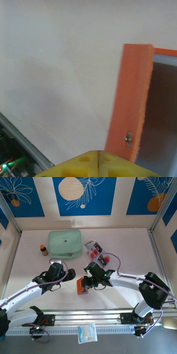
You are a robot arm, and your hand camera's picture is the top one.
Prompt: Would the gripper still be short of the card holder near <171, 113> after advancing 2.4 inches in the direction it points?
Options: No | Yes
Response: No

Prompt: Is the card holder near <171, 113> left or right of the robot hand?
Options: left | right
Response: right

